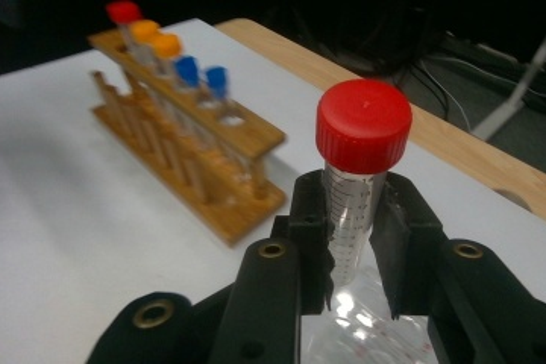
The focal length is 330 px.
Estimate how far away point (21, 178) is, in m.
0.308
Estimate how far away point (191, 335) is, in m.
0.059
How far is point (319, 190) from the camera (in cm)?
8.9
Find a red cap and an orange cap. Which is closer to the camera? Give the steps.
Red cap: pixel (364, 116), depth ≈ 5.9 cm
Orange cap: pixel (166, 41), depth ≈ 24.9 cm
Comparison: 5.9 < 24.9
Answer: red cap
